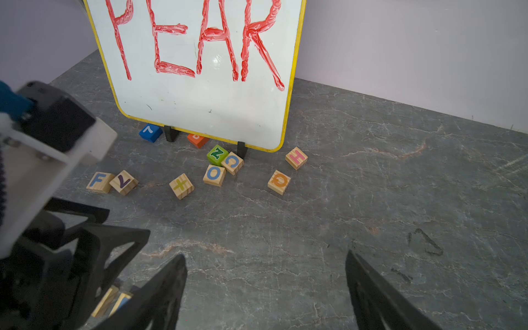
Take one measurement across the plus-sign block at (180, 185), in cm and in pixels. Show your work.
Actual size ~ 3.4 cm
Edge pixels: (176, 178), (187, 194)
Size in the image = sqrt((187 - 176)**2 + (194 - 178)**2) = 19 px
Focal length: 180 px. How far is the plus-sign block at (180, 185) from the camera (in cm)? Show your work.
Distance from the camera = focal length * actual size / size in the image = 180 * 3.4 / 19 = 32.2 cm
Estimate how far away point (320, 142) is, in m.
0.378
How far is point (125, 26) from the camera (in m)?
0.296
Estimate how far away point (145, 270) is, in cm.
26.5
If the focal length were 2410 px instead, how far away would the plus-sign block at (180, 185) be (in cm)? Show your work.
Distance from the camera = focal length * actual size / size in the image = 2410 * 3.4 / 19 = 431.3 cm
